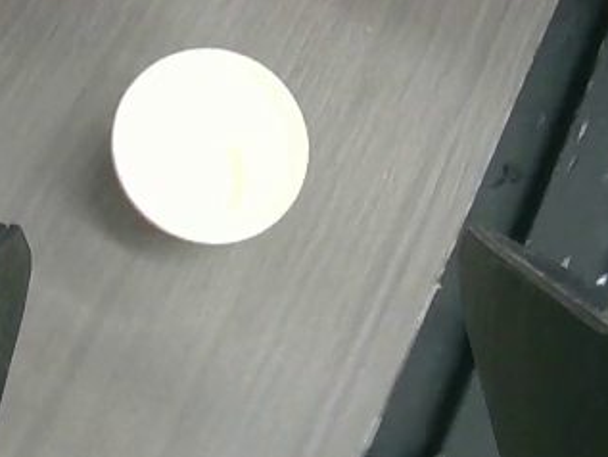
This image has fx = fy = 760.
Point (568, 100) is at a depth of 0.520 m.
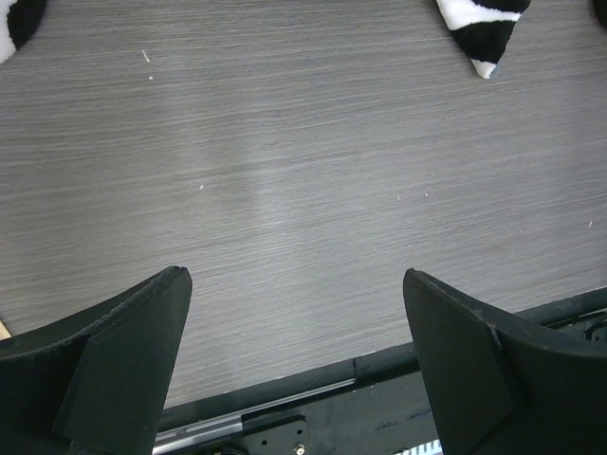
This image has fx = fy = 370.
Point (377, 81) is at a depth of 0.371 m.
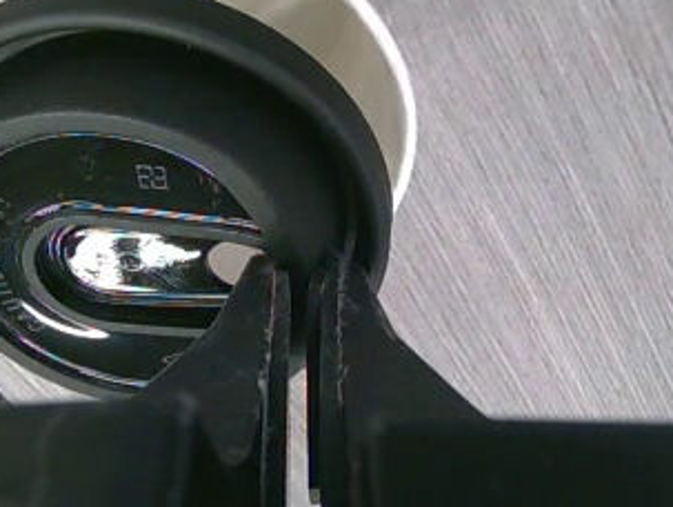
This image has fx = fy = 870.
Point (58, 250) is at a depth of 0.146 m.
